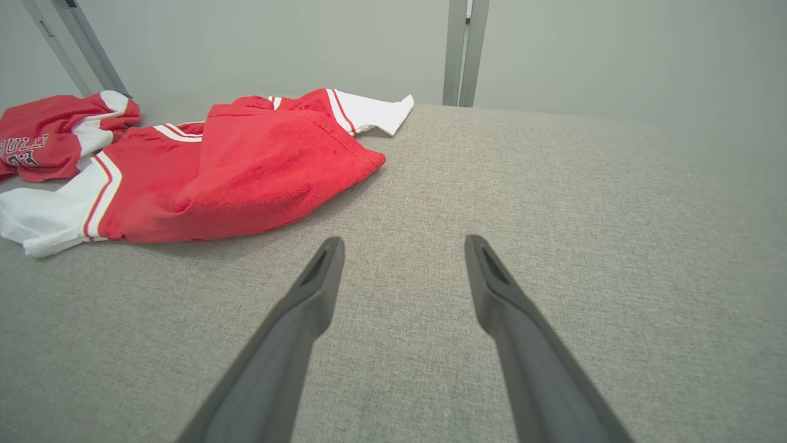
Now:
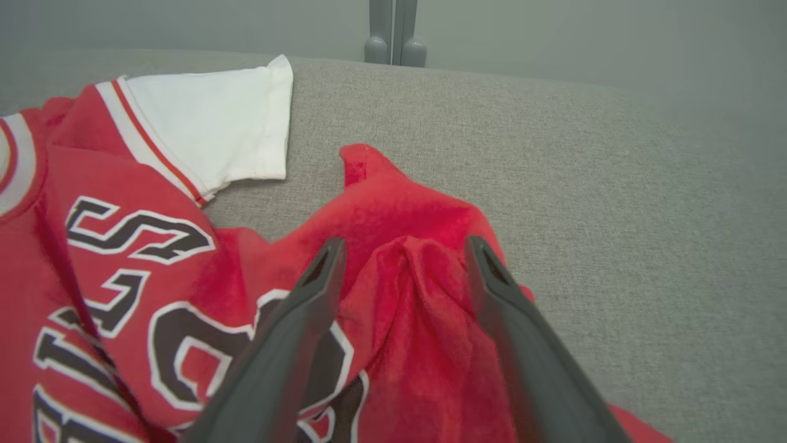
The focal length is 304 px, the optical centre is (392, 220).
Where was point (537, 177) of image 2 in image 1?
[546, 142]
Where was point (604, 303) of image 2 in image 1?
[581, 186]
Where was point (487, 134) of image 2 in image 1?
[517, 126]
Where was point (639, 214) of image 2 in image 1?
[610, 159]
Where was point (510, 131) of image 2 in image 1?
[532, 126]
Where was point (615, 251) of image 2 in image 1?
[591, 170]
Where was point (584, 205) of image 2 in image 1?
[574, 153]
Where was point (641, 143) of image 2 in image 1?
[619, 134]
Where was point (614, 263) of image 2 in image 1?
[590, 174]
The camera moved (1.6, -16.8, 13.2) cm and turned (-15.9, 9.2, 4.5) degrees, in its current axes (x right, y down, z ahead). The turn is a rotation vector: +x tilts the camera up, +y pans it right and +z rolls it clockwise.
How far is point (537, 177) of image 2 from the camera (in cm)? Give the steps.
Same point in image 1: (546, 142)
Lens distortion: small
Without the rotation = (546, 142) rotated by (15.9, -9.2, -4.5) degrees = (493, 40)
Parallax in y = 40 - 177 = -137 px
Pixels from centre = 40 - 220 = -180 px
Depth = (focal length · move down - pixels from centre · move ahead) / parallax = (304 · (-16.8) - (-180) · 13.2) / (-137) = (-5107.2 - (-2376)) / (-137) = -2731.2 / (-137) = 19.9 cm
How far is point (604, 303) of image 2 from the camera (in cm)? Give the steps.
Same point in image 1: (581, 186)
Lens distortion: small
Without the rotation = (581, 186) rotated by (15.9, -9.2, -4.5) degrees = (524, 89)
Parallax in y = 89 - 303 = -214 px
Pixels from centre = 89 - 220 = -131 px
Depth = (focal length · move down - pixels from centre · move ahead) / parallax = (304 · (-16.8) - (-131) · 13.2) / (-214) = (-5107.2 - (-1729.2)) / (-214) = -3378 / (-214) = 15.8 cm
